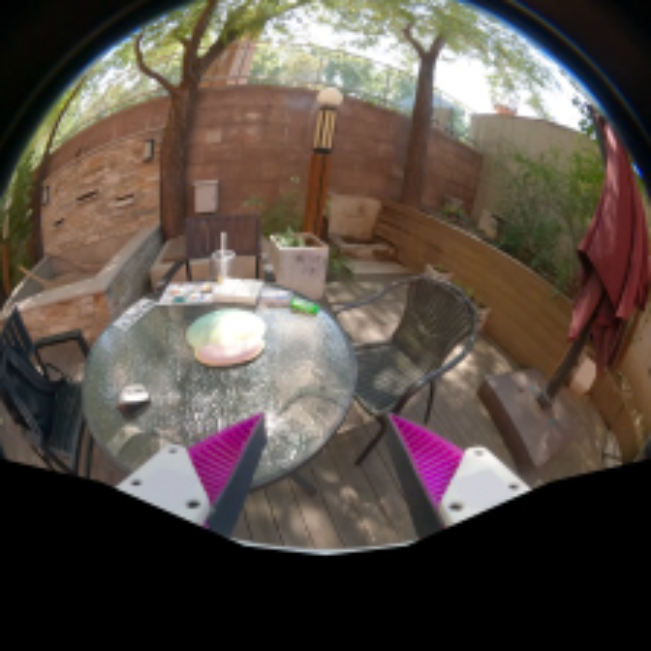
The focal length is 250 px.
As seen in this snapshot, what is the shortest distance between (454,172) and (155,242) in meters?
5.239

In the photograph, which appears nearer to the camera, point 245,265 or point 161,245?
point 245,265

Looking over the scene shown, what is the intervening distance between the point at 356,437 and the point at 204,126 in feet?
12.712

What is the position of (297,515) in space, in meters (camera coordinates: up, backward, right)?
(-0.825, -0.859, -0.121)

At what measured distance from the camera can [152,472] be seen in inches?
2.65

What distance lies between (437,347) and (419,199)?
3.046 m

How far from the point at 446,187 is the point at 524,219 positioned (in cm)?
204.1

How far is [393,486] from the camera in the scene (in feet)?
3.326

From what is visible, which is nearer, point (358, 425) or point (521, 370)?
point (358, 425)

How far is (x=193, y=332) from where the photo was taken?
2.127 ft

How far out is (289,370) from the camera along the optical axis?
0.595 meters

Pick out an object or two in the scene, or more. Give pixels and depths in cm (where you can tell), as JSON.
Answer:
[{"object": "round glass table", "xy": [146, 417]}, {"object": "brick wall", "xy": [248, 152], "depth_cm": 277.9}]

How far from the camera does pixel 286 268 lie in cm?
204.5

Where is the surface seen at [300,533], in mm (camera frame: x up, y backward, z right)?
(-879, -788, -106)

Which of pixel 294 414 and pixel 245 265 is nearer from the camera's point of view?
pixel 294 414

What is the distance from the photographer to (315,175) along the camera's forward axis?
2188mm

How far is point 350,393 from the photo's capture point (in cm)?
56.4

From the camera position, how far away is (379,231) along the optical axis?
152.37 inches
